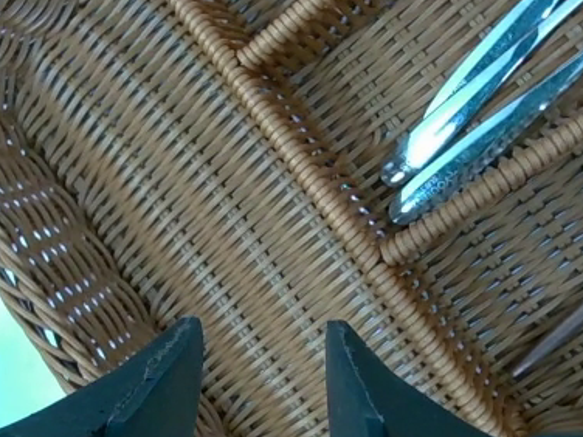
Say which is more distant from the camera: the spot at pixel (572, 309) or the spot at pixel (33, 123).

the spot at pixel (33, 123)

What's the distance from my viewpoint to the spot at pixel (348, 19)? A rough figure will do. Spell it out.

two hundred forty millimetres

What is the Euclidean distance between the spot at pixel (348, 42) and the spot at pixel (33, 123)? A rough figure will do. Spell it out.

one hundred fifty-three millimetres

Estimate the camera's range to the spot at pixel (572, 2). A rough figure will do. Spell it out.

two hundred twenty-seven millimetres

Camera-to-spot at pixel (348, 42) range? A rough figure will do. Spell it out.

two hundred fifty-five millimetres

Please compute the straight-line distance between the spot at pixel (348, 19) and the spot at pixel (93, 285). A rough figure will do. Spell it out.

one hundred fifty-four millimetres

